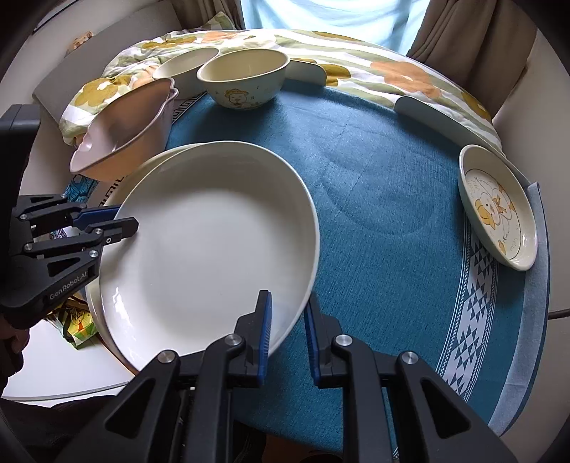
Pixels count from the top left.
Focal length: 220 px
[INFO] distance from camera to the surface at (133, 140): 14.8 cm
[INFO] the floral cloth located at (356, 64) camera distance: 56.3 cm
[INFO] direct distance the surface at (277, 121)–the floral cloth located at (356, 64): 66.3 cm
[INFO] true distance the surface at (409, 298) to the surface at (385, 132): 18.8 cm
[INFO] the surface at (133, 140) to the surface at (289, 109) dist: 17.9 cm
